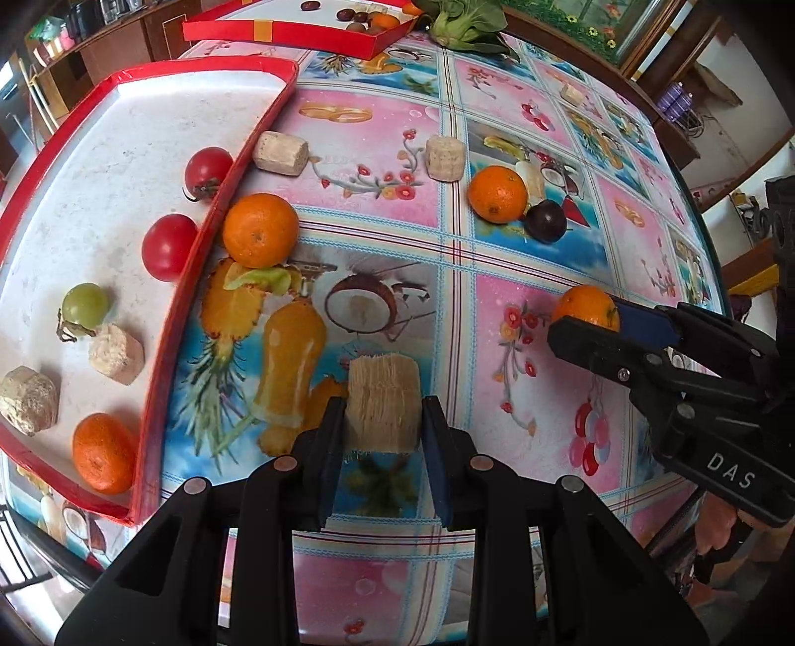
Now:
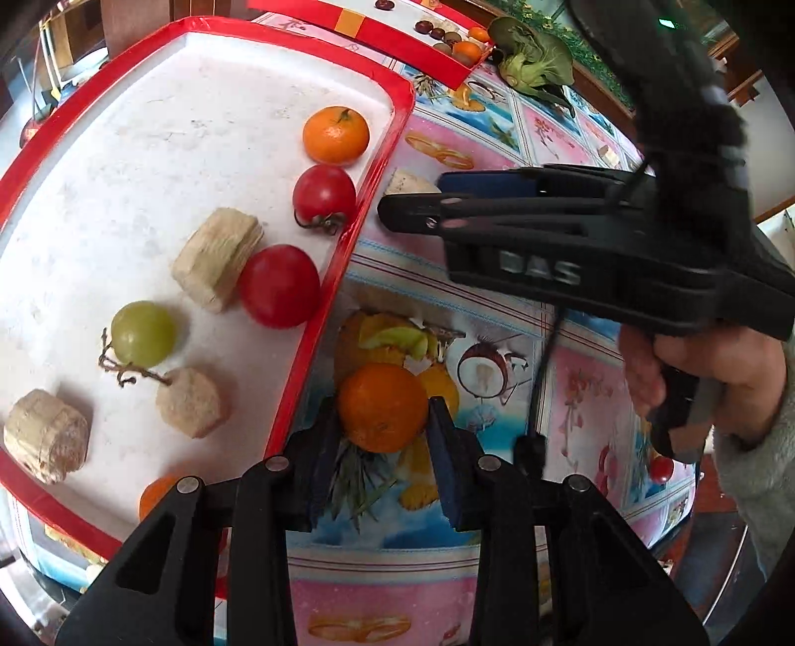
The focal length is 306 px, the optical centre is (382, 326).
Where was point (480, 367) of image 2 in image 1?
[355, 299]
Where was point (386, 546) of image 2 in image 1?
hidden
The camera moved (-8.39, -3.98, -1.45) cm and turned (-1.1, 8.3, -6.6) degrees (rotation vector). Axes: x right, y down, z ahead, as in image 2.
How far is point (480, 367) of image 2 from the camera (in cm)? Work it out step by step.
In image 1: (355, 299)
Lens distortion: small
With the camera's turn undone = (355, 299) rotated by (1.1, -8.3, 6.6) degrees = (313, 287)
Disparity in x = 313 - 480 = -167 px
Pixels from centre = 313 - 382 = -69 px
Depth = (focal length * move right - pixels from centre * move ahead) / disparity = (306 * (-8.39) - (-69) * (-1.45)) / (-167) = (-2567.34 - 100.05) / (-167) = -2667.39 / (-167) = 16.0 cm
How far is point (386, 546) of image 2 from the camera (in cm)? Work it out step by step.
In image 1: hidden, so can't triangulate
Depth by eye ≈ 11.7 cm
